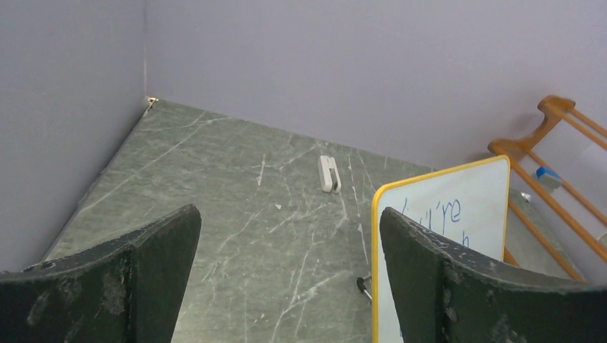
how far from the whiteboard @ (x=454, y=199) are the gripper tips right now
38.4 cm
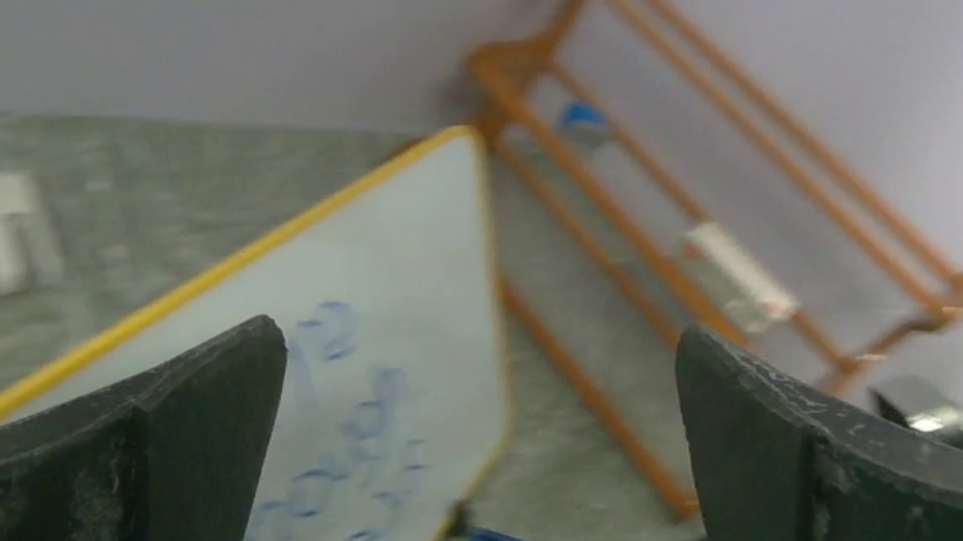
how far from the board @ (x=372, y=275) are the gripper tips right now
25.5 cm
